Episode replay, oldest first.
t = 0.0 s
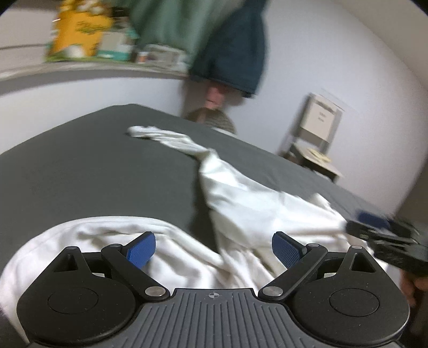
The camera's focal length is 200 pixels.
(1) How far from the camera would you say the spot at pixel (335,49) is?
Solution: 140 cm
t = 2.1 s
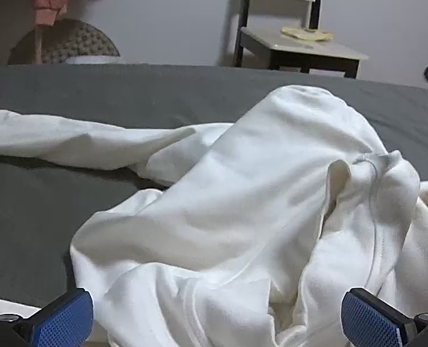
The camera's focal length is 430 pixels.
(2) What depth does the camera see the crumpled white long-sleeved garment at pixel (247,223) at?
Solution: 28 cm
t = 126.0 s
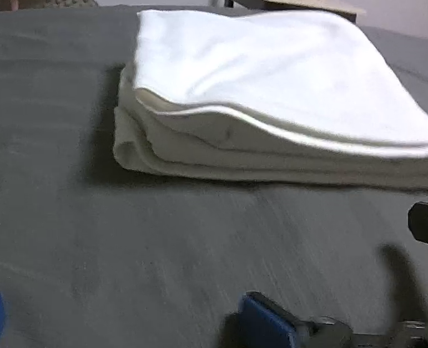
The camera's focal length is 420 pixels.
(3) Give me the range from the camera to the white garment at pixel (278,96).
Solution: 22 cm
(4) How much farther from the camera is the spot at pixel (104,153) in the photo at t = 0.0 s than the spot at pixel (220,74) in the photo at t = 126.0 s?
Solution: 11 cm
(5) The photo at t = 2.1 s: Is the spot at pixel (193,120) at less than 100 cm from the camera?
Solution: yep
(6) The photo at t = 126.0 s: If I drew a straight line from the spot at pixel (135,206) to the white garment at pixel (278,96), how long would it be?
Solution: 10 cm
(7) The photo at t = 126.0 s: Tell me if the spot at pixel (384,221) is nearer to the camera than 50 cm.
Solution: yep
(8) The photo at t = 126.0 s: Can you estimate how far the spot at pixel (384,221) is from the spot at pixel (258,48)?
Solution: 14 cm
